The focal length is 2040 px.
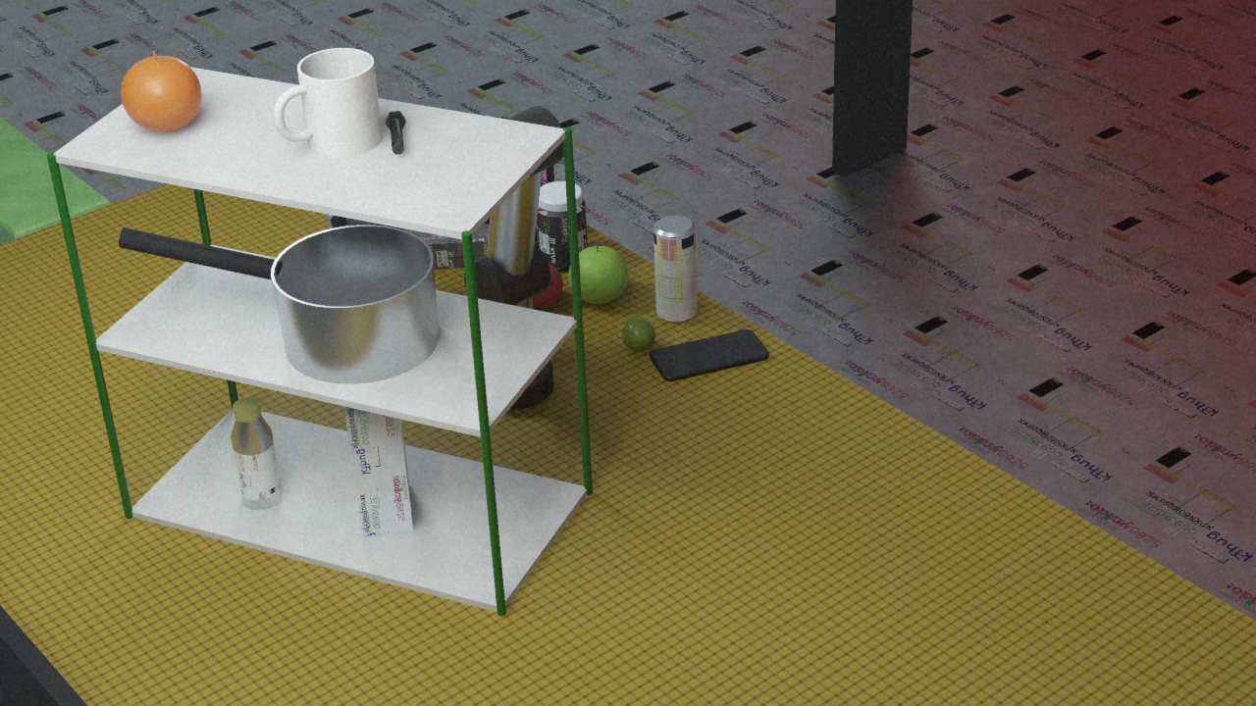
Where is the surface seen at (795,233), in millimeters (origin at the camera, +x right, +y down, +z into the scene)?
(350, -249, 4260)

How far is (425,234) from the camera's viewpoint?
277.0 cm

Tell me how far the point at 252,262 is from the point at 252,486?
0.968 feet

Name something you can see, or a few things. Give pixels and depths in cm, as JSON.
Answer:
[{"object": "can", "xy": [675, 269], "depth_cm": 258.7}, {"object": "pot", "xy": [337, 280], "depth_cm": 223.1}]

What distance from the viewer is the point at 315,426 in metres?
2.457

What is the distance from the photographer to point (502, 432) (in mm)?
2445

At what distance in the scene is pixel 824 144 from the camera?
4.591 m

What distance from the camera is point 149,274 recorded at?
109.85 inches

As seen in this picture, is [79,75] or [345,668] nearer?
[345,668]

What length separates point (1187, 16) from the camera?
16.720 feet

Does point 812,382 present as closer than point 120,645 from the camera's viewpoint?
No

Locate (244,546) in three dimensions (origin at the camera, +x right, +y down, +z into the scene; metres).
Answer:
(-0.429, 0.217, 2.279)

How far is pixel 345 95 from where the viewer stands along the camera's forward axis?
6.610ft

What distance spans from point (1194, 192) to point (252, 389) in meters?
2.492

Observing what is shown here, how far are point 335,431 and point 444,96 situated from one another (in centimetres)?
252.7

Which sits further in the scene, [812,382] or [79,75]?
[79,75]

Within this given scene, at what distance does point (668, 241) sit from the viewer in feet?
8.418

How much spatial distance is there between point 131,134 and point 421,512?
531mm
